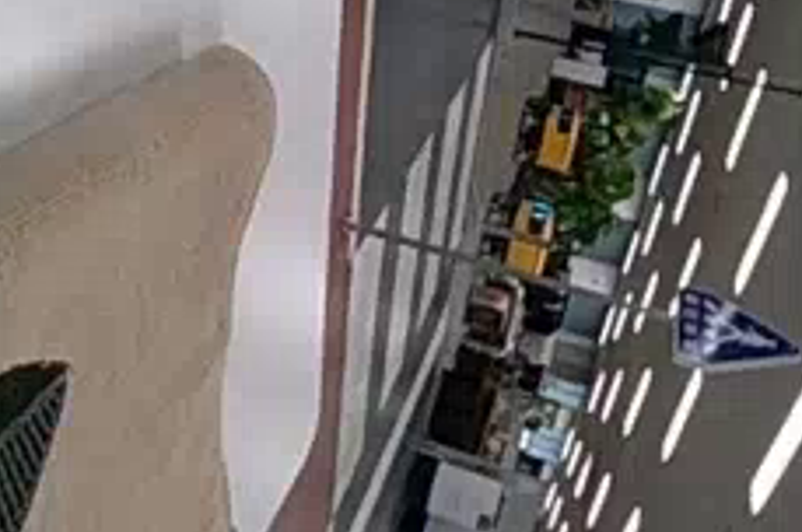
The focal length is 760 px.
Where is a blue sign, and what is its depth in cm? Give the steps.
Position in the image: (726, 341)
Edge pixels: (674, 330), (775, 330)
Span in pixels = 775 − 674 = 101 px
Real span ≈ 43.8 cm
Distance from the camera = focal length × real span / span in pixels = 760 × 43.8 / 101 = 329.6 cm
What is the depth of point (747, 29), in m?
9.95
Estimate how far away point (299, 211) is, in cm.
55.7
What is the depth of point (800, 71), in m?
7.02
